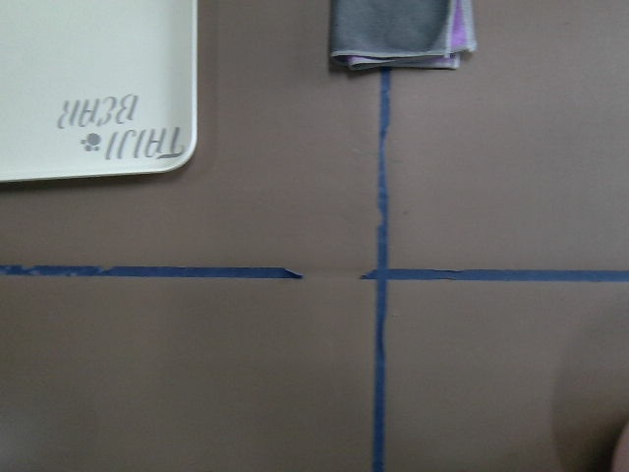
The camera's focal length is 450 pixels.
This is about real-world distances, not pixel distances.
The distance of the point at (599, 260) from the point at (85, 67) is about 20.9 in.
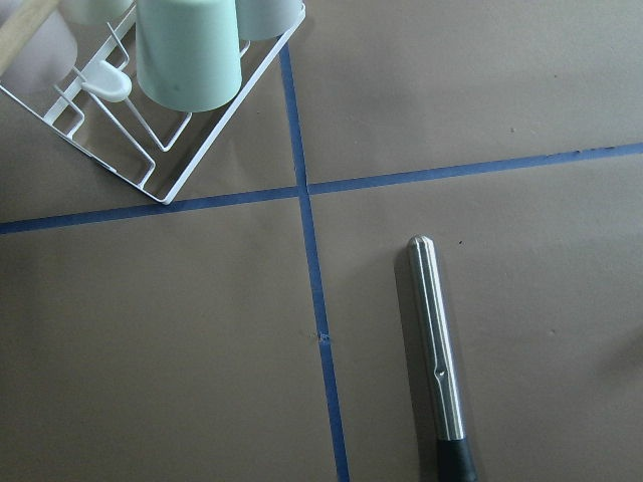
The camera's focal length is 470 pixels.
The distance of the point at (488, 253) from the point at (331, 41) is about 9.8 in.
